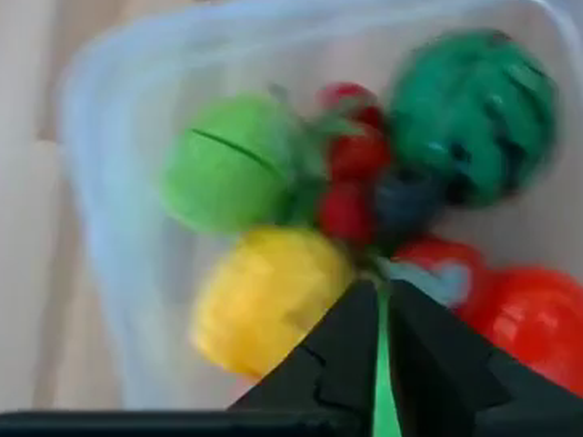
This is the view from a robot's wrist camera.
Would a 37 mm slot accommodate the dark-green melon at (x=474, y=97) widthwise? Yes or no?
no
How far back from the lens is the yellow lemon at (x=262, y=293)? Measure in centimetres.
Around 16.4 cm.
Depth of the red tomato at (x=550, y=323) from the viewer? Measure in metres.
Maybe 0.165 m.
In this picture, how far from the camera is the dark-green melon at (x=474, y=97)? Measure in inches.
The camera is 6.9 in from the dark-green melon at (x=474, y=97).
